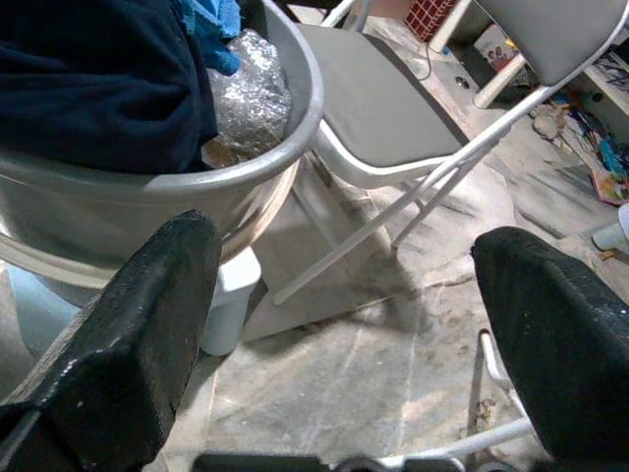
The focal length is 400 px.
[request] distance camera the surface at (159, 244)
[inches]
[reply] 3.1 in.
[request] distance camera the surface at (311, 356)
[inches]
[reply] 35.2 in.
[request] distance camera the surface at (375, 118)
[inches]
[reply] 28.3 in.
[request] distance camera the surface at (63, 53)
[inches]
[reply] 8.7 in.
[request] distance camera the surface at (101, 37)
[inches]
[reply] 8.9 in.
